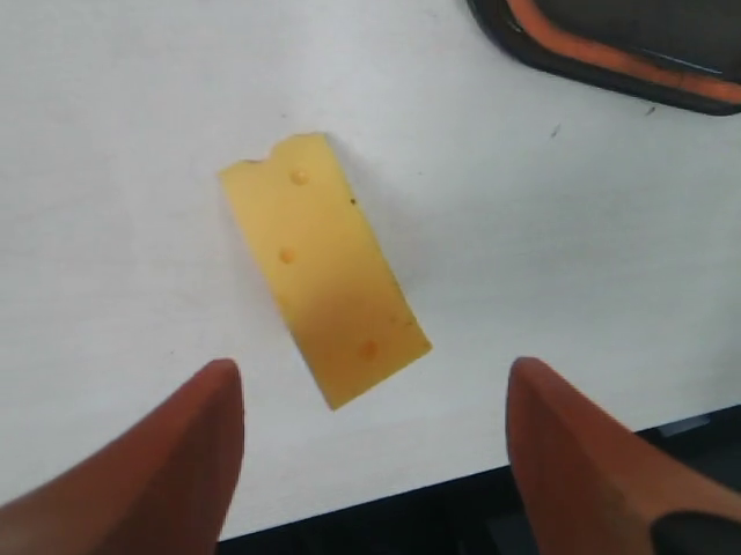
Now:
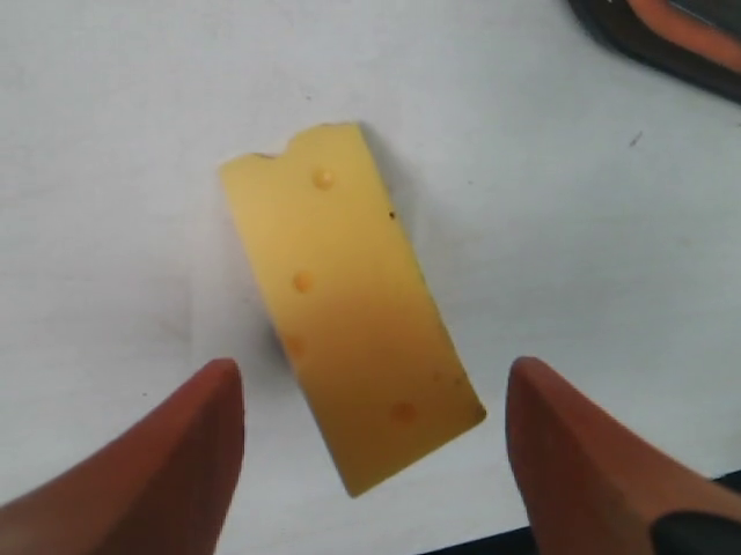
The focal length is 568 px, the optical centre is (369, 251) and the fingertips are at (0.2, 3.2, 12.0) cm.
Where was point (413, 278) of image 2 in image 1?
[371, 247]
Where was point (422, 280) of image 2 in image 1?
[378, 249]
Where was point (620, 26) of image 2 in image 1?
[522, 46]
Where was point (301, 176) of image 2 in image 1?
[282, 175]
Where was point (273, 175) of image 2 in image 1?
[260, 175]
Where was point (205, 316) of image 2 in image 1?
[215, 287]
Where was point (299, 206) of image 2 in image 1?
[278, 196]
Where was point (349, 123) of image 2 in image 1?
[316, 133]
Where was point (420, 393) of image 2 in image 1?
[381, 333]
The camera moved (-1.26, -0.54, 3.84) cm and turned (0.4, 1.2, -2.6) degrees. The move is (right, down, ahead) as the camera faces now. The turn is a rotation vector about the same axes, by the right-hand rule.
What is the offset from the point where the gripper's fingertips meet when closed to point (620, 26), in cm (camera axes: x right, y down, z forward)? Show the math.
In image 1: (522, 46)
Lens distortion: small
With the camera's turn undone = (522, 46) rotated by (-0.4, -1.2, 2.6) degrees = (518, 58)
Disparity in x = 518 - 620 = -102 px
Pixels from centre = 518 - 369 = 149 px
Depth = (focal length × move right - pixels from centre × move ahead) / disparity = (568 × (-1.26) - 149 × 3.84) / (-102) = (-715.68 - 572.16) / (-102) = -1287.84 / (-102) = 12.6 cm
Right of the camera = (x - centre x) × depth / focal length = (620 - 369) × 12.6 / 568 = 5.6 cm
Down from the camera = (y - centre y) × depth / focal length = (26 - 251) × 12.6 / 568 = -5.0 cm
From the fingertips = (right, down, depth) - fingertips = (5.6, -5.0, 12.6) - (0.2, 3.2, 12.0) = (5.4, -8.2, 0.6) cm
Is that point where the fingertips would close? no
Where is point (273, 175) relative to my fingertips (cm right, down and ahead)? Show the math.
In image 1: (260, 175)
Lens distortion: small
With the camera's turn undone = (260, 175) rotated by (-0.4, -1.2, 2.6) degrees = (251, 174)
Disparity in x = 251 - 273 = -22 px
Pixels from centre = 251 - 369 = -118 px
Depth = (focal length × move right - pixels from centre × move ahead) / disparity = (568 × (-1.26) - (-118) × 3.84) / (-22) = (-715.68 - (-453.12)) / (-22) = -262.56 / (-22) = 11.9 cm
Right of the camera = (x - centre x) × depth / focal length = (273 - 369) × 11.9 / 568 = -2.0 cm
Down from the camera = (y - centre y) × depth / focal length = (175 - 251) × 11.9 / 568 = -1.6 cm
From the fingertips = (right, down, depth) - fingertips = (-2.0, -1.6, 11.9) - (0.2, 3.2, 12.0) = (-2.2, -4.8, -0.1) cm
Is that point where the fingertips would close? no
